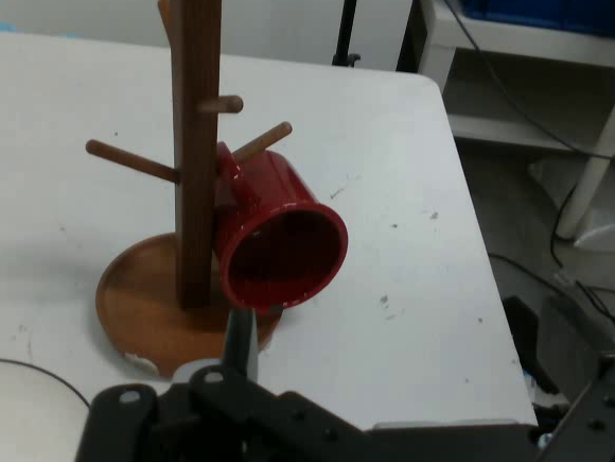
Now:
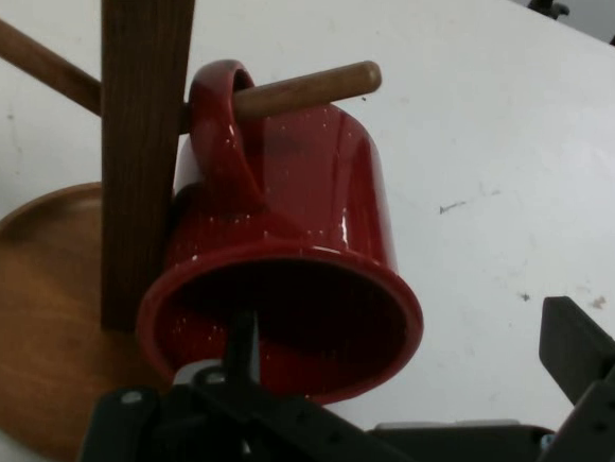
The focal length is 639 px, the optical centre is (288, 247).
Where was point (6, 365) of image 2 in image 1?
[145, 340]
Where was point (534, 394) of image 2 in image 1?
[417, 270]
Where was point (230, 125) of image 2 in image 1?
[237, 166]
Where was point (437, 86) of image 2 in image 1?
[299, 130]
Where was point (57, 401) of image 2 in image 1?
[180, 347]
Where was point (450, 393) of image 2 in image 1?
[374, 284]
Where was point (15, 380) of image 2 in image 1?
[154, 345]
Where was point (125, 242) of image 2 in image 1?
[194, 245]
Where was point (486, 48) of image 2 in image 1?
[318, 98]
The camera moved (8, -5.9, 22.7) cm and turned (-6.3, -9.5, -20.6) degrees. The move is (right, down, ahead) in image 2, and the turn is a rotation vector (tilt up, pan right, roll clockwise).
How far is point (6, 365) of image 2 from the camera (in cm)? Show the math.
In image 1: (145, 340)
Lens distortion: small
With the camera's turn undone = (145, 340) rotated by (6.3, 9.5, 20.6) degrees = (241, 233)
Disparity in x = 241 - 6 = 235 px
Pixels from centre = 241 - 288 = -47 px
Depth = (focal length * move right - pixels from centre * move ahead) / disparity = (639 * 8 - (-47) * 22.7) / 235 = (5112 - (-1066.9)) / 235 = 6178.9 / 235 = 26.3 cm
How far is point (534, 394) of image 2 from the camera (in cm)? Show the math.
In image 1: (417, 270)
Lens distortion: small
With the camera's turn undone = (417, 270) rotated by (6.3, 9.5, 20.6) degrees = (525, 266)
Disparity in y = 266 - 394 = -128 px
Pixels from centre = 266 - 247 = 19 px
Depth = (focal length * move down - pixels from centre * move ahead) / disparity = (639 * (-5.9) - 19 * 22.7) / (-128) = (-3770.1 - 431.3) / (-128) = -4201.4 / (-128) = 32.8 cm
